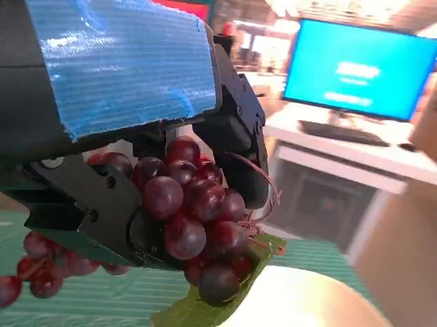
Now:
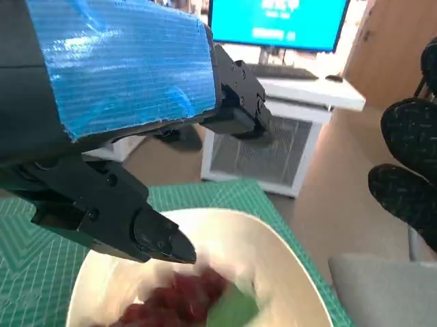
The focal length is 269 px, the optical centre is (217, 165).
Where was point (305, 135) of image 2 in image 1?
[369, 202]
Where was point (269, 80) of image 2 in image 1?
[336, 140]
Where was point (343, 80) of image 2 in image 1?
[418, 151]
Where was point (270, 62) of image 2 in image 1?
[338, 123]
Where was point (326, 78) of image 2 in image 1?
[399, 145]
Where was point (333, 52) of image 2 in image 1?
[409, 121]
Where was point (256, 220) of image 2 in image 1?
[347, 291]
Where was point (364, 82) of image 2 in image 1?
[435, 153]
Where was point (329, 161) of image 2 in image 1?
[391, 233]
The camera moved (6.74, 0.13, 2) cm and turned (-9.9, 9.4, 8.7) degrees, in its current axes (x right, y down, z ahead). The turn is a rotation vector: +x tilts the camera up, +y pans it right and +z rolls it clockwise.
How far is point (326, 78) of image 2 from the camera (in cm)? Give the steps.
Same point in image 1: (399, 145)
Lens distortion: small
Corrected for the turn = (399, 145) rotated by (9.9, -9.4, -8.7) degrees = (338, 78)
Disparity in x = 338 − 326 = 12 px
Pixels from centre = 338 − 217 = 121 px
Depth = (focal length × move right − pixels from centre × move ahead) / disparity = (269 × 6.74 − 121 × 2) / 12 = (1813.06 − 242) / 12 = 1571.06 / 12 = 130.9 cm
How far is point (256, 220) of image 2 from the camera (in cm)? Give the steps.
Same point in image 1: (347, 291)
Lens distortion: small
Corrected for the turn = (347, 291) rotated by (9.9, -9.4, -8.7) degrees = (303, 217)
Disparity in x = 303 − 256 = 47 px
Pixels from centre = 303 − 217 = 86 px
Depth = (focal length × move right − pixels from centre × move ahead) / disparity = (269 × 6.74 − 86 × 2) / 47 = (1813.06 − 172) / 47 = 1641.06 / 47 = 34.9 cm
